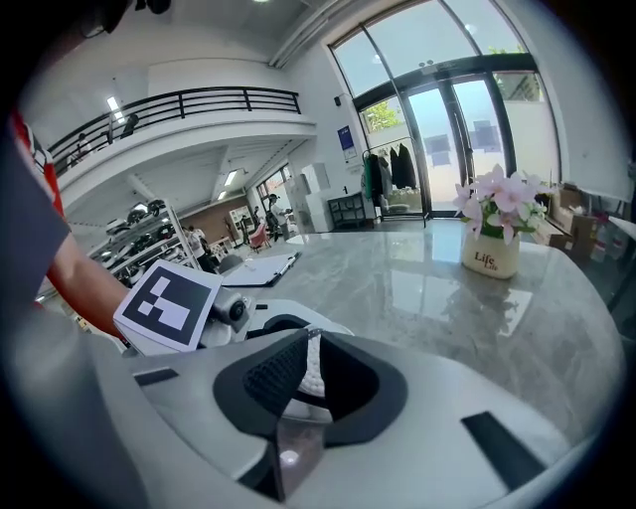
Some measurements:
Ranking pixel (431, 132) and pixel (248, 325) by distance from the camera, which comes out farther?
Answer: pixel (431, 132)
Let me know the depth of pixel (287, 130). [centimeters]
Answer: 256
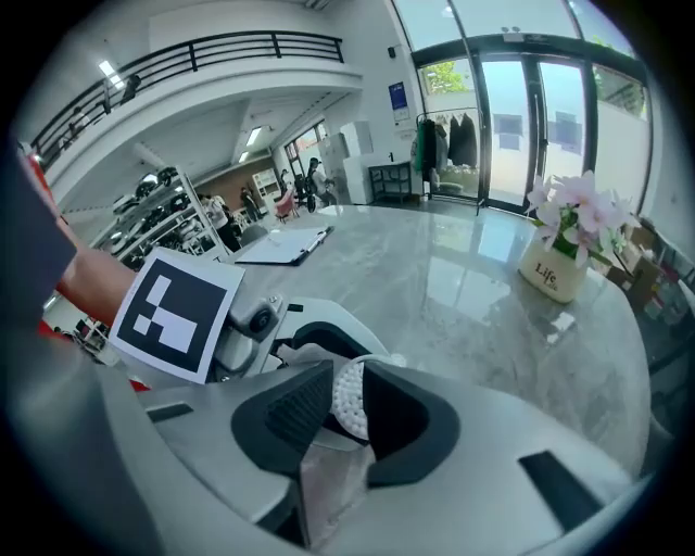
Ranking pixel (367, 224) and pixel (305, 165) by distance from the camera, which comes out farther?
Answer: pixel (305, 165)
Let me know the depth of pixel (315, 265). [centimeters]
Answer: 39
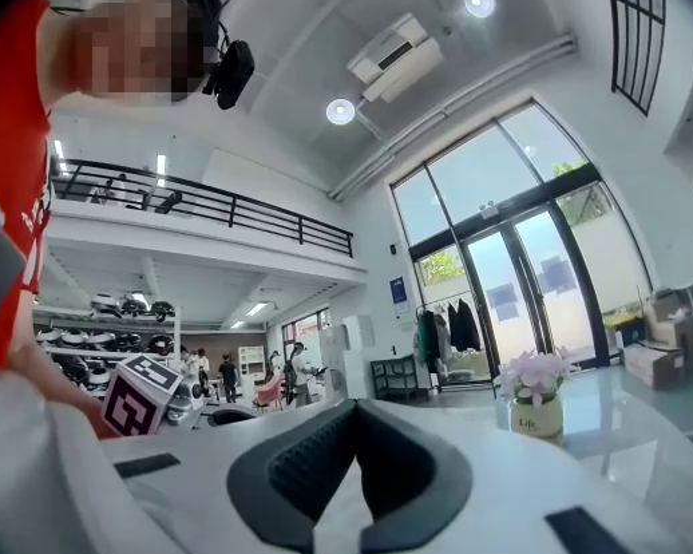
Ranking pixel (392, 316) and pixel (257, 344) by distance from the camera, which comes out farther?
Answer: pixel (257, 344)
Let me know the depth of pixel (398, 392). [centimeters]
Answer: 290
